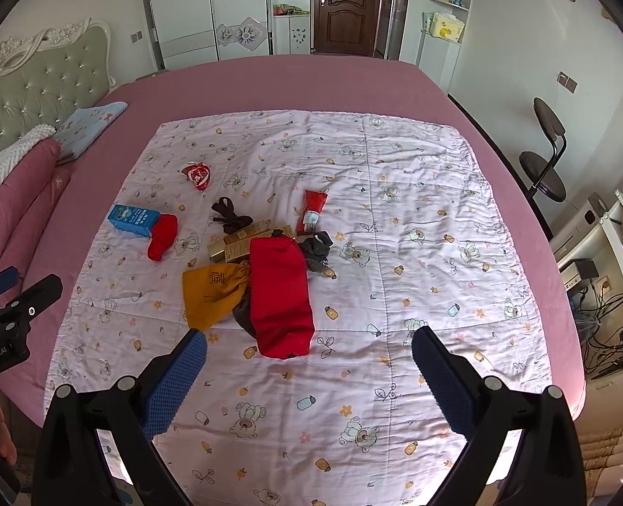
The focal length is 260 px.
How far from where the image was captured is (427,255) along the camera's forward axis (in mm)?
461

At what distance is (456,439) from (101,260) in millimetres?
807

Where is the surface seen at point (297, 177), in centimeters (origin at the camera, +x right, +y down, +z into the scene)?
(-3.1, -17.3, 57.2)

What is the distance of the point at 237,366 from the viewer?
1.171 ft

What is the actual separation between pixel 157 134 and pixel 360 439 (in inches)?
39.53

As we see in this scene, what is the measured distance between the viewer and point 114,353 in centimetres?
34.7

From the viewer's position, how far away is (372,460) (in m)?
0.272

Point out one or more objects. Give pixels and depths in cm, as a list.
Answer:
- blue carton [132, 219]: 47.0 cm
- crumpled red wrapper [197, 175]: 56.2 cm
- red bag [281, 295]: 38.3 cm
- red tube [312, 211]: 49.0 cm
- orange pouch [214, 295]: 40.6 cm
- grey sock [317, 249]: 41.8 cm

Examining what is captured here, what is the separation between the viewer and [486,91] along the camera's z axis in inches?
62.38

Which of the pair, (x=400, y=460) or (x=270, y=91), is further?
(x=270, y=91)

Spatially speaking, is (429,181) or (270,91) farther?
(270,91)

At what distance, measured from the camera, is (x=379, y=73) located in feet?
3.456

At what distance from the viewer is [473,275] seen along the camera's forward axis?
432mm

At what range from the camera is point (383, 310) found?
409mm

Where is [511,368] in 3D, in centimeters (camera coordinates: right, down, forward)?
(36.0, 20.4, 32.3)

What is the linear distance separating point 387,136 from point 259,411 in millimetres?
735

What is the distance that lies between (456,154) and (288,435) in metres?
0.817

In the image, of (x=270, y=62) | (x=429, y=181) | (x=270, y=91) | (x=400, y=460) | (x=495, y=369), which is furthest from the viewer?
(x=270, y=62)
